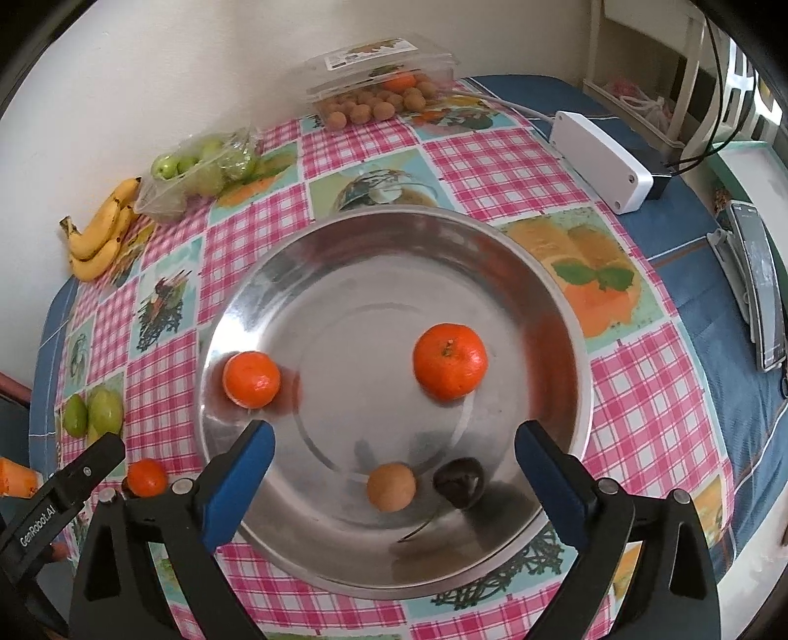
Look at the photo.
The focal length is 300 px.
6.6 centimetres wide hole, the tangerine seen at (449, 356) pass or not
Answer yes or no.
Yes.
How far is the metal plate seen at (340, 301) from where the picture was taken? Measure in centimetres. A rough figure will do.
Around 21 centimetres.
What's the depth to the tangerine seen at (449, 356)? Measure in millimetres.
Around 147 millimetres.
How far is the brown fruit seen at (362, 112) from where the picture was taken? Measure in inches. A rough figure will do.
Around 11 inches.
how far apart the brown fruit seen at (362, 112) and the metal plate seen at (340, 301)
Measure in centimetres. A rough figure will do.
Around 26 centimetres.
